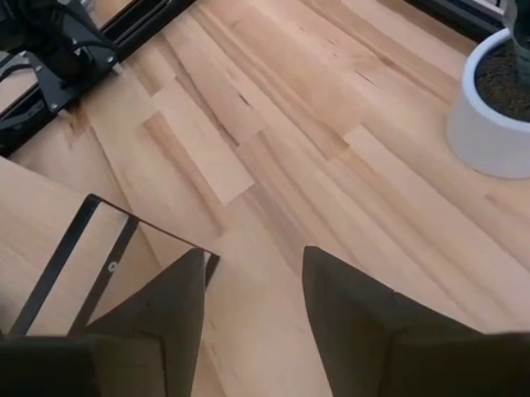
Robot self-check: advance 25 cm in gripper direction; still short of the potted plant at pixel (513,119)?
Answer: No
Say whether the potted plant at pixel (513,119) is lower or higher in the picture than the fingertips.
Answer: Higher
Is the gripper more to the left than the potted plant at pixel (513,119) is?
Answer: Yes
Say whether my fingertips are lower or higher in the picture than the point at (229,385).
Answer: Higher
